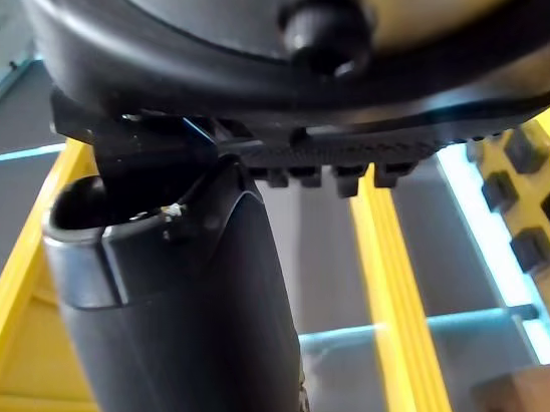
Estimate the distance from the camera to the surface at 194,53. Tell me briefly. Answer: About 5.1cm.
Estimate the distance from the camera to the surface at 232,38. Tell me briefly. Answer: About 5.0cm.
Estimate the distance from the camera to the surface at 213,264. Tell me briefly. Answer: About 6.1cm.
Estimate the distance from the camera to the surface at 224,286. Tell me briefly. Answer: About 6.2cm.
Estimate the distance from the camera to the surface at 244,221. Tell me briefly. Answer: About 7.2cm.
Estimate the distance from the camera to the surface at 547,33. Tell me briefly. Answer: About 4.5cm.
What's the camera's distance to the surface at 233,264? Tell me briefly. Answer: Somewhere near 6.5cm.
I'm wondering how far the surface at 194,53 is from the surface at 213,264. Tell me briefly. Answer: About 3.7cm, straight-line.
